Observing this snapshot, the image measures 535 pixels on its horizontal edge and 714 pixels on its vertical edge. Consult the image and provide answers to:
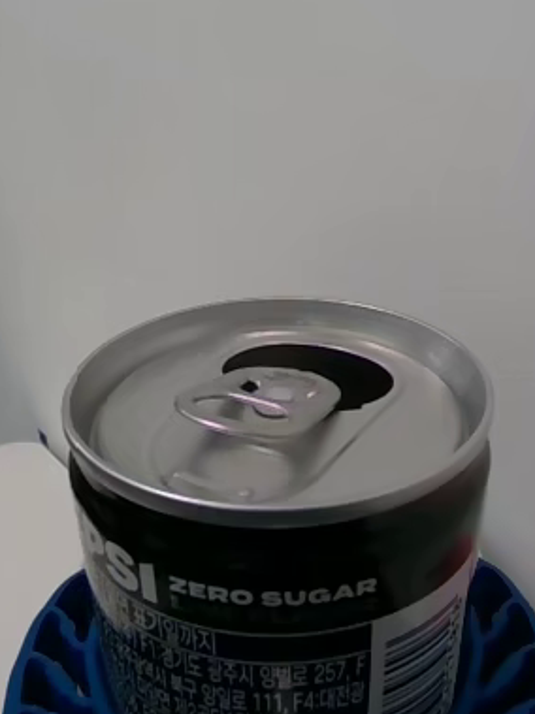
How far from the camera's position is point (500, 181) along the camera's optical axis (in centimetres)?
28.6

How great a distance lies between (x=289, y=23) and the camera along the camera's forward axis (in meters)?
0.357

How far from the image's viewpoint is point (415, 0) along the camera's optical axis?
0.293 m

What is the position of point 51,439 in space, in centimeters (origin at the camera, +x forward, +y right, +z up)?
(86.6, -24.9, -9.5)

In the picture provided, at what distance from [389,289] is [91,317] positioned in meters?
0.384

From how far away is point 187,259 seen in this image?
502 millimetres

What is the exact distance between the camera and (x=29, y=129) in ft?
2.206

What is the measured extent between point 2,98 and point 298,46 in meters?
0.453

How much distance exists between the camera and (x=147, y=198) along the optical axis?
1.722 feet

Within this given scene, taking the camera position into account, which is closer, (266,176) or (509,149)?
(509,149)

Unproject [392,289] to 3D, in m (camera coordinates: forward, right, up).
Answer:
(0.350, 0.059, 0.032)

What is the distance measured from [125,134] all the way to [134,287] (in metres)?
0.117

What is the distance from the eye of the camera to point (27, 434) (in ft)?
3.134

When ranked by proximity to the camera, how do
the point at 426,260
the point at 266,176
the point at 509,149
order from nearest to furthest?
the point at 509,149 → the point at 426,260 → the point at 266,176

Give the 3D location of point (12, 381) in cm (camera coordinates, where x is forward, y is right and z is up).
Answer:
(93.9, -32.1, -3.0)

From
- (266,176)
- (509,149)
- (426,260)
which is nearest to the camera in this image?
(509,149)

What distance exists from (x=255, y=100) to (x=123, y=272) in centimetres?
23.4

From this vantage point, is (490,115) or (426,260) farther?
(426,260)

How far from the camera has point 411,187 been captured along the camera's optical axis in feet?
1.060

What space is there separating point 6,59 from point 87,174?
177 millimetres

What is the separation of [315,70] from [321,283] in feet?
0.352

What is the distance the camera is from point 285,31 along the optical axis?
36.0 cm

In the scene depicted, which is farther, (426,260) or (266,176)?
(266,176)
